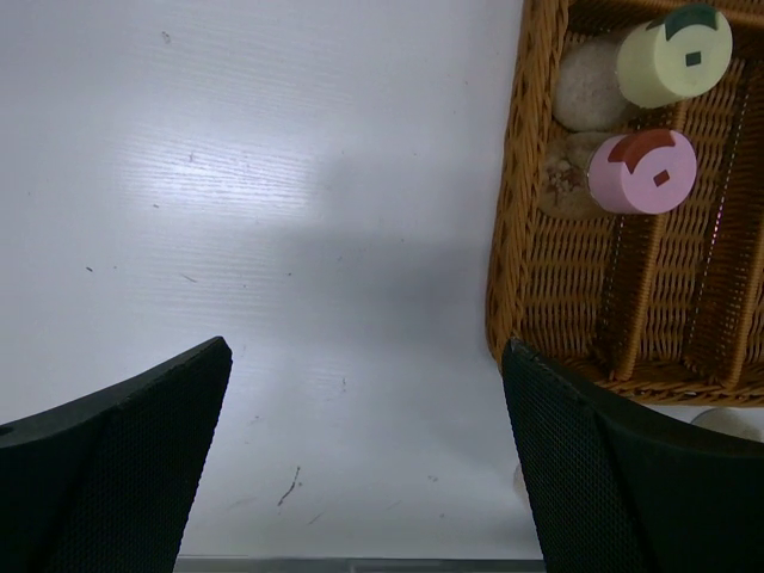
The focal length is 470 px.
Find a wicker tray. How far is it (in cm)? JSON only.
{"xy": [661, 321], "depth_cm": 39.8}
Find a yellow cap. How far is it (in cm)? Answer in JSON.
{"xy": [675, 56], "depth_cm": 24.7}
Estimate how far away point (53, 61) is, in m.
0.315
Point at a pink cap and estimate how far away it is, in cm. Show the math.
Pixel: (642, 172)
Edge pixels: (642, 131), (642, 213)
Size in the image = 213 - 131 = 82 px
Physical size ~ 4.4 cm
Distance = focal length * physical size / size in the image = 470 * 4.4 / 82 = 25.2 cm
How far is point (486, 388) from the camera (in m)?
0.400
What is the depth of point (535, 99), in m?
0.297
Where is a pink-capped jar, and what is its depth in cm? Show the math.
Pixel: (598, 173)
Edge pixels: (615, 134), (619, 213)
Size in the image = sqrt((619 - 615)**2 + (213 - 134)**2) = 79 px
Physical size ~ 4.7 cm
Distance = focal length * physical size / size in the image = 470 * 4.7 / 79 = 28.0 cm
